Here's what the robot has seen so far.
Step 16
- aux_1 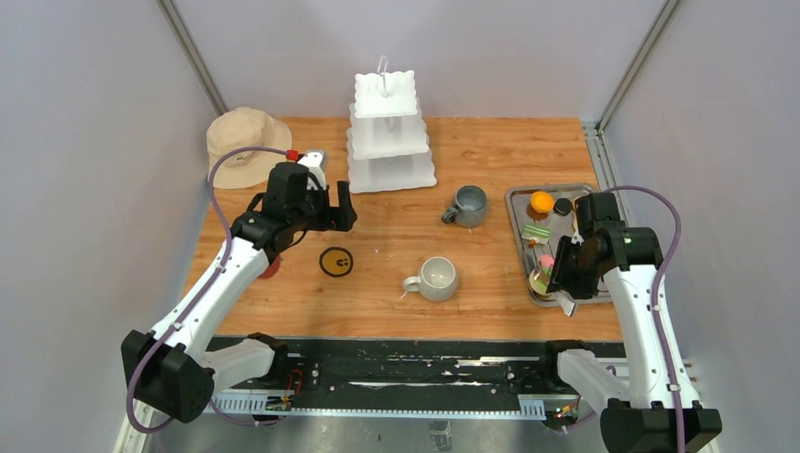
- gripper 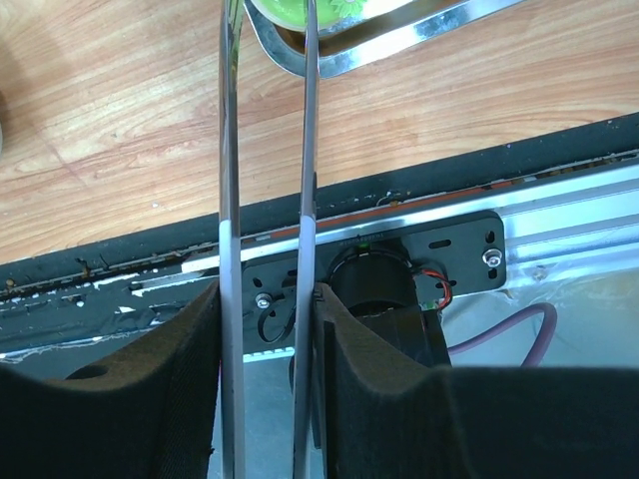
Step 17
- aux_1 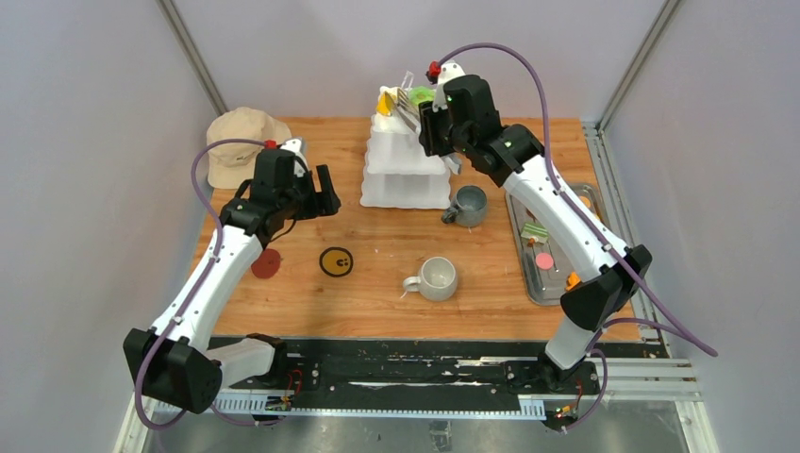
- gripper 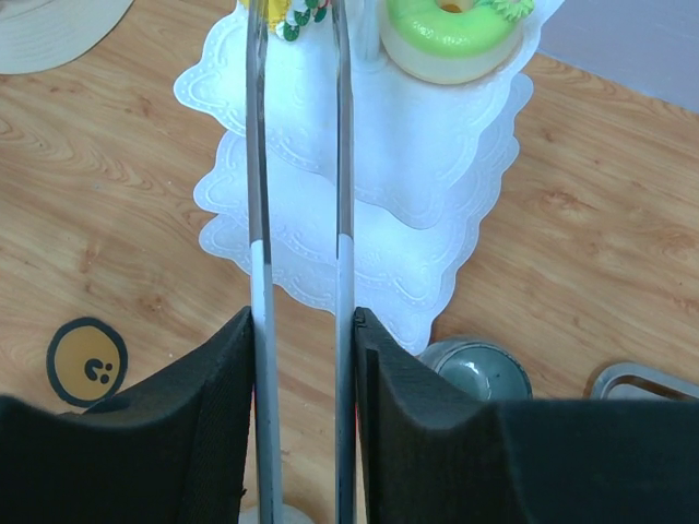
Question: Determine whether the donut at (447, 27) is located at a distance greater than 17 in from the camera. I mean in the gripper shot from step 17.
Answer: No

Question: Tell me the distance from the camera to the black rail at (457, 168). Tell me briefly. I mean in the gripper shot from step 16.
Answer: 12.5 in, roughly.

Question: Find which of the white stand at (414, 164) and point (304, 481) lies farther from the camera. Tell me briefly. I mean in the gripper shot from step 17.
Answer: Point (304, 481), it's more distant.

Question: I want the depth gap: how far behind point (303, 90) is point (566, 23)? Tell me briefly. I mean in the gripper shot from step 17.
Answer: Roughly 9.4 in.

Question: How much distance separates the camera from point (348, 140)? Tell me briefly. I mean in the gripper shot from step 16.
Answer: Depth: 11.3 in.

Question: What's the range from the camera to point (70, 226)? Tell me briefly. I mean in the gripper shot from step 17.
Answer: 19.3 in.

